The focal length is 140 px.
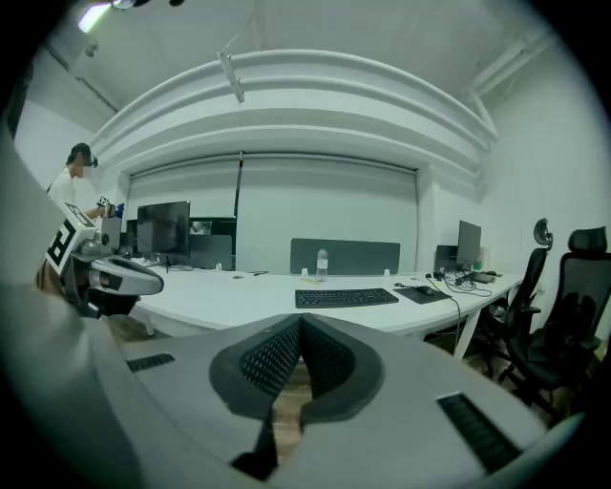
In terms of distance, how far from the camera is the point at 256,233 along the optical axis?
3.951 ft

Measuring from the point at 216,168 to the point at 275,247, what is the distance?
3.205ft

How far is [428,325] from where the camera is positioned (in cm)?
38.3

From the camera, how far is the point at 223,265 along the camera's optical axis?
36.01 inches

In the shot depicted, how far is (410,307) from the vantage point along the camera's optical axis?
1.594 ft

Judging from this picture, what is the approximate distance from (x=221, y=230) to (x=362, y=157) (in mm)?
1463

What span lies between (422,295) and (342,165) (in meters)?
1.18

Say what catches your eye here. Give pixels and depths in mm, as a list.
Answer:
- keyboard (346, 299): 557 mm

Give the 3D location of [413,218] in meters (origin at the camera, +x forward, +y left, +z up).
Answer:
(1.234, -1.079, 0.234)

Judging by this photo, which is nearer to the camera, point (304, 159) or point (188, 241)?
point (188, 241)

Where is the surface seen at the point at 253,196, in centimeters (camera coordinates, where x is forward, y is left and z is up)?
(119.8, 45.8, 40.0)

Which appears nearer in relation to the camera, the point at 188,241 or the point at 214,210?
the point at 188,241

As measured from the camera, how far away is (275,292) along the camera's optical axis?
642mm

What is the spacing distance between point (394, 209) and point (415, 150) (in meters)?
0.61

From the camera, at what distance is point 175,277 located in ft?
2.17

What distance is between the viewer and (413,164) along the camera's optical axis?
113.5 centimetres

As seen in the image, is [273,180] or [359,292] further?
[273,180]

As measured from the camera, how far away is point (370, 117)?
900 mm
